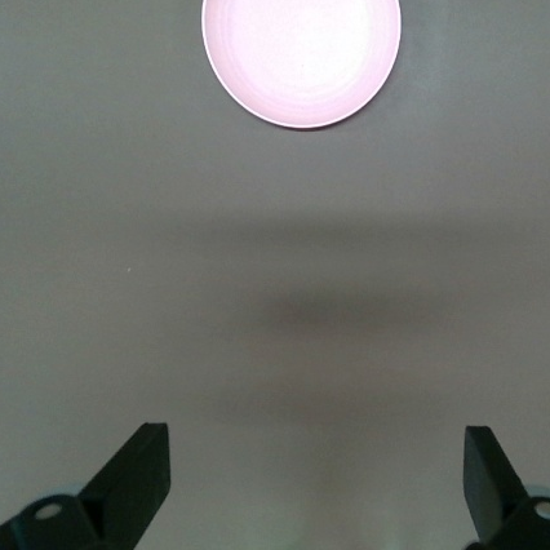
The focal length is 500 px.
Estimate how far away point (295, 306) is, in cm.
58.4
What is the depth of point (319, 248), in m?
0.57
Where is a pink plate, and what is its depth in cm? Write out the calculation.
Location: (301, 10)
Opposite edges: (203, 29), (399, 29)
Span in pixels = 399 − 203 = 196 px
Physical span ≈ 19.5 cm
Distance = focal length × physical span / span in pixels = 500 × 19.5 / 196 = 49.7 cm
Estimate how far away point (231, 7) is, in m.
0.50
